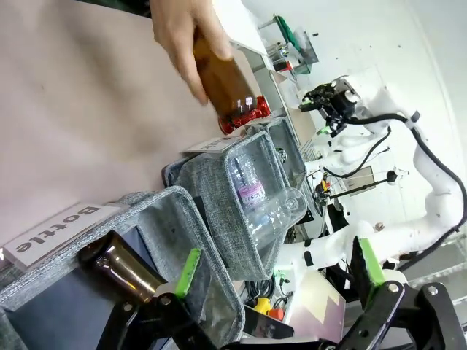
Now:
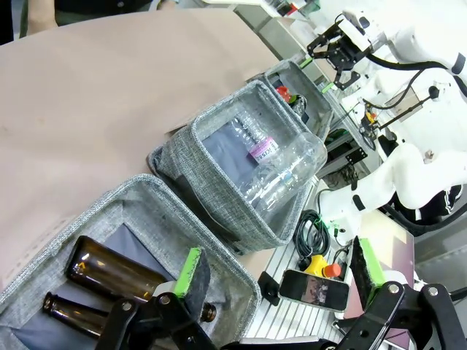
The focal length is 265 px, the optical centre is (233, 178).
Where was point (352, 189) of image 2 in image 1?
[305, 245]
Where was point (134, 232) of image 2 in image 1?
[143, 238]
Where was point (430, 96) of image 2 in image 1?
[387, 180]
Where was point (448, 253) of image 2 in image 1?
hidden
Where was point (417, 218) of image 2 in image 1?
[346, 287]
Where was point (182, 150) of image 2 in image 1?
[206, 175]
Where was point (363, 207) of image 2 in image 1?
[311, 263]
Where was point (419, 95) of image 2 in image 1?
[376, 176]
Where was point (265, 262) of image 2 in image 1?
hidden
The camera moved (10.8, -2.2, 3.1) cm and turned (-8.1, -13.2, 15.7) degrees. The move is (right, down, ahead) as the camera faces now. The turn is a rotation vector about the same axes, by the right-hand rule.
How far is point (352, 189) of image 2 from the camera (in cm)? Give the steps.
In image 1: (305, 245)
Lens distortion: too large to triangulate
Depth ≈ 80.6 cm
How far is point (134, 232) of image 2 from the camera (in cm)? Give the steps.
In image 1: (143, 238)
Lens distortion: too large to triangulate
Depth ≈ 32.5 cm
